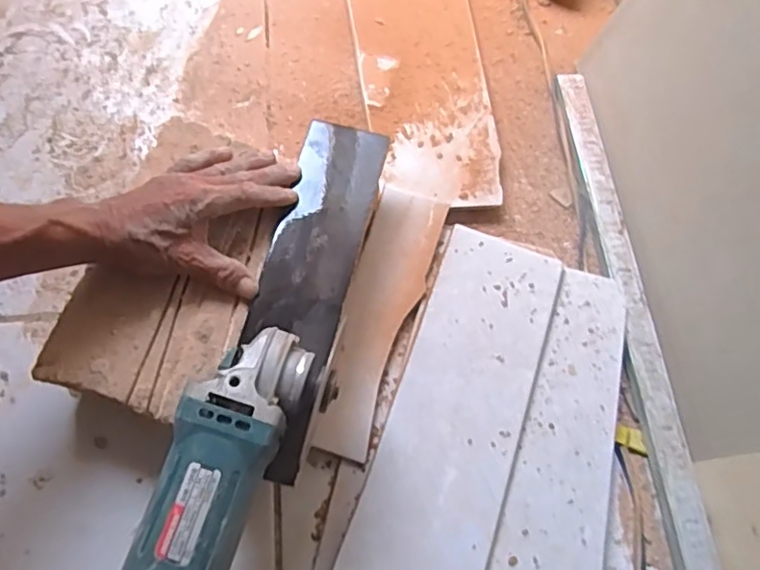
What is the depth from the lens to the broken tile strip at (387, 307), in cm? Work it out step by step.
Edge pixels: (419, 195), (329, 453)
True size across the line of sight ≈ 24.1 cm
Size in pixels = √((419 − 329)² + (453 − 195)²) = 273 px
Focal length ≈ 600 px
Depth = focal length × true size ÷ size in pixels = 600 × 24.1 ÷ 273 = 53.0 cm
